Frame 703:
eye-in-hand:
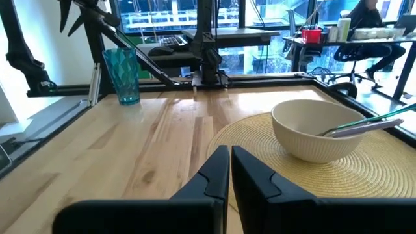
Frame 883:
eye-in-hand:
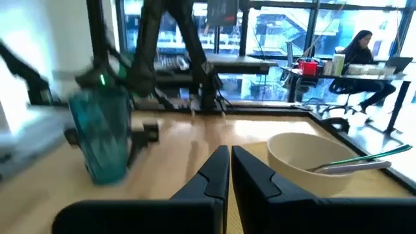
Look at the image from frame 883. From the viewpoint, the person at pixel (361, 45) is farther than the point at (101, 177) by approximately 2763 mm.
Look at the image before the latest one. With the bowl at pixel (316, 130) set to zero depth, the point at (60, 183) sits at -76 mm.
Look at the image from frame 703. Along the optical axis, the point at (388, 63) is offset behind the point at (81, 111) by 2606 mm.
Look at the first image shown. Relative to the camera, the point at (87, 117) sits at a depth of 564 mm.
